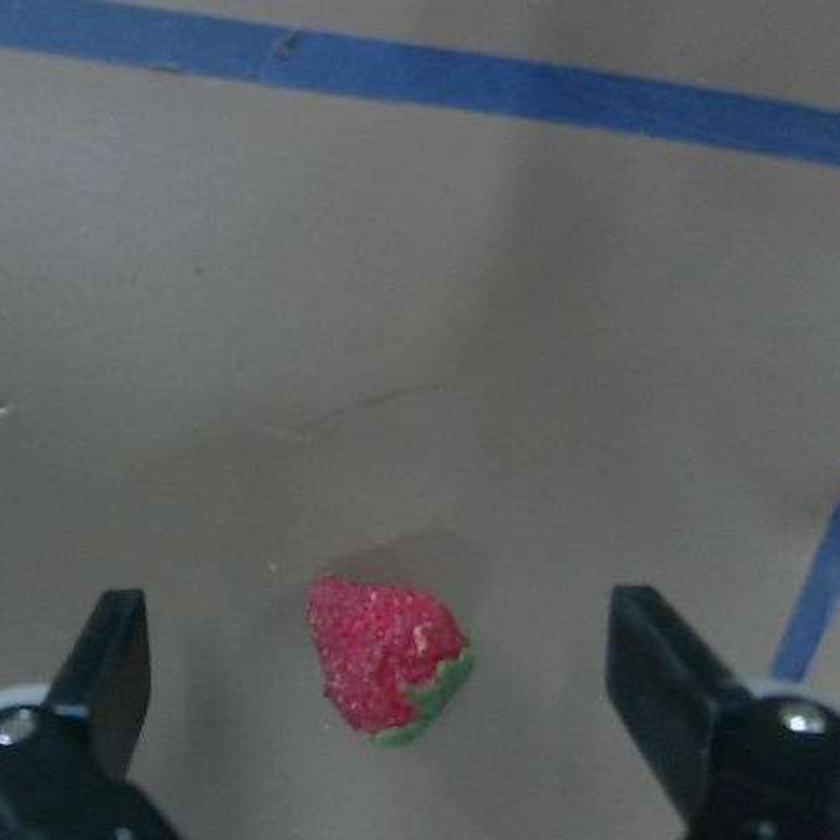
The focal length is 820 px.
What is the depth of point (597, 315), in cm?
16.5
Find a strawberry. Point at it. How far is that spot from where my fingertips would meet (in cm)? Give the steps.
Where the fingertips would meet: at (375, 616), depth ≈ 15.9 cm
Strawberry: at (394, 648), depth ≈ 16.0 cm
Ahead = object depth - fingertip depth = 16.0 - 15.9 = 0.1 cm
Right of the fingertips ≈ 0.4 cm
Down from the fingertips ≈ 0.6 cm
Total distance = √(ahead² + right² + down²) = √(0.1² + 0.4² + 0.6²) = 0.7 cm
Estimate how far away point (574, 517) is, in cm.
18.0
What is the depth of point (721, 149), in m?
0.155
